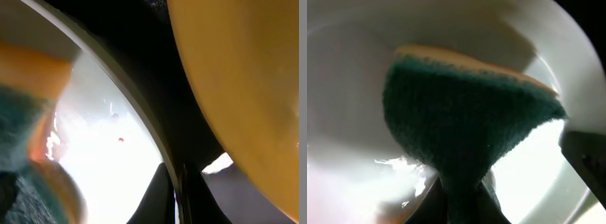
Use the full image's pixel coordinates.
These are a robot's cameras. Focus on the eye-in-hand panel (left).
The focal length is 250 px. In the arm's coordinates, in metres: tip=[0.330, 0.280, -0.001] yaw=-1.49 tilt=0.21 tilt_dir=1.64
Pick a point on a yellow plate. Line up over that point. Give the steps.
Yellow plate: pixel (297, 66)
Spot straight below the gripper: (172, 173)
Error right in the picture ≈ 0.037 m
Error up in the picture ≈ 0.047 m
Picture right, in the arm's axes = (cos(yaw), sin(yaw)) = (cos(-1.49), sin(-1.49)) = (0.081, -0.997)
Picture up, in the arm's axes = (-sin(yaw), cos(yaw)) = (0.997, 0.081)
Move = error right · picture right + error up · picture up = 0.037 · (0.081, -0.997) + 0.047 · (0.997, 0.081) = (0.050, -0.033) m
Target = tip + move = (0.330, 0.280) + (0.050, -0.033) = (0.380, 0.247) m
Length of the move = √(0.050² + (-0.033)²) = 0.060 m
Lined up before moving (within 0.02 m)? 0.060 ≥ 0.02, so no
